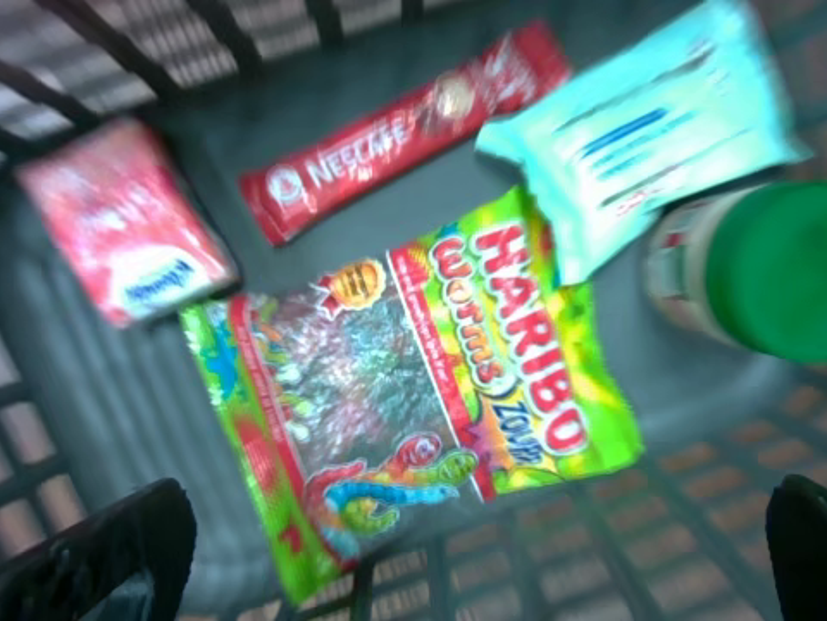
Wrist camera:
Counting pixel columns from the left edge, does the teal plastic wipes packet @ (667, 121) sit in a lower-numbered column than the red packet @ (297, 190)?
No

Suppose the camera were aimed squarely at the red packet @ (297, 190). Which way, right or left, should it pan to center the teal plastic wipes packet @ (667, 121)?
Right

